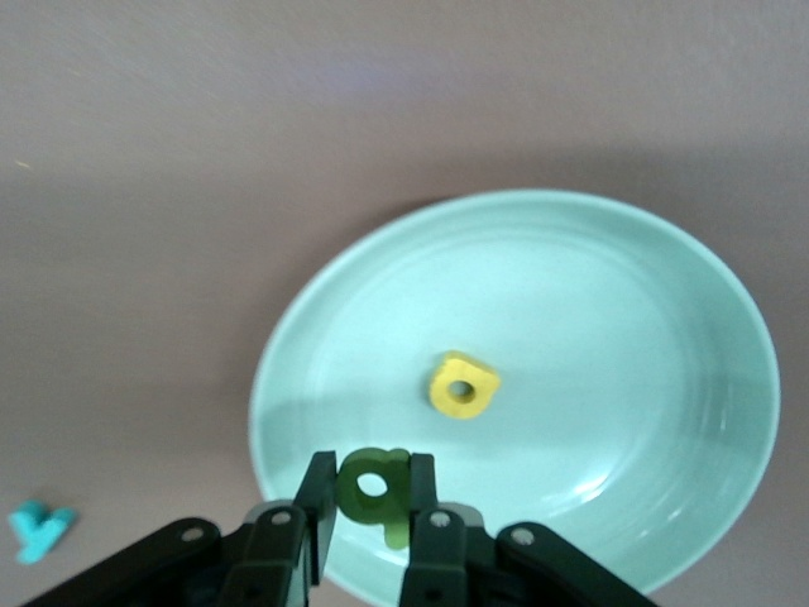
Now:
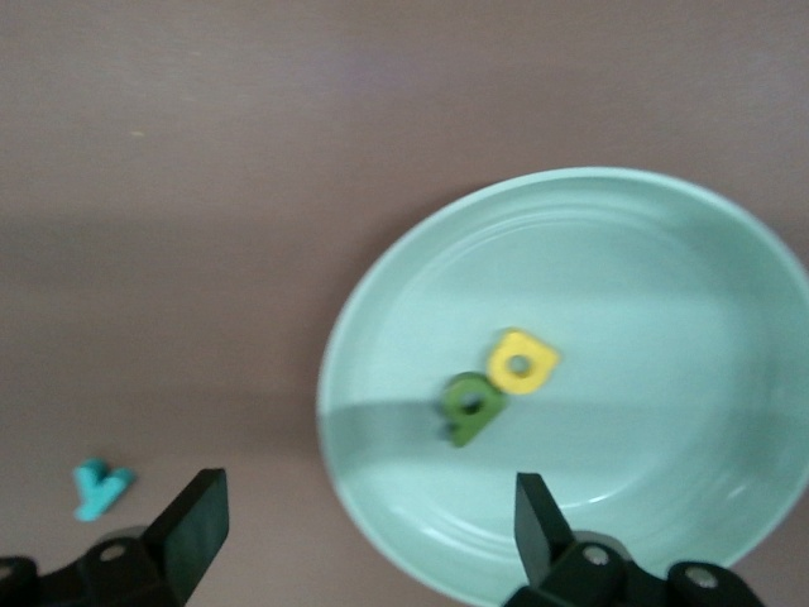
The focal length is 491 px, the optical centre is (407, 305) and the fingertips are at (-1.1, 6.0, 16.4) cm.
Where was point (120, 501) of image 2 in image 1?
[63, 540]
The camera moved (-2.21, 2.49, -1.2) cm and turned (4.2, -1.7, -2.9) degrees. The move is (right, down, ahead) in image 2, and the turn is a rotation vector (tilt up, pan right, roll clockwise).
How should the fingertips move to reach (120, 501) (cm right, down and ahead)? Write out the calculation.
Match in image 1: (63, 540)
Lens distortion: small
Corrected for the turn = (63, 540) rotated by (-4.2, 1.7, 2.9) degrees = (60, 562)
Parallax in y = 562 - 501 = 61 px
Pixels from centre = 562 - 305 = 257 px
Depth = (focal length * move down - pixels from centre * move ahead) / parallax = (491 * 2.49 - 257 * (-1.2)) / 61 = (1222.59 - (-308.4)) / 61 = 1530.99 / 61 = 25.1 cm
Right of the camera ≈ -14.9 cm
Down from the camera ≈ 10.2 cm
Offset = (right, down, depth) - fingertips = (-14.9, 10.2, 25.1) - (-1.1, 6.0, 16.4) = (-13.8, 4.2, 8.7) cm
Between the fingers? no
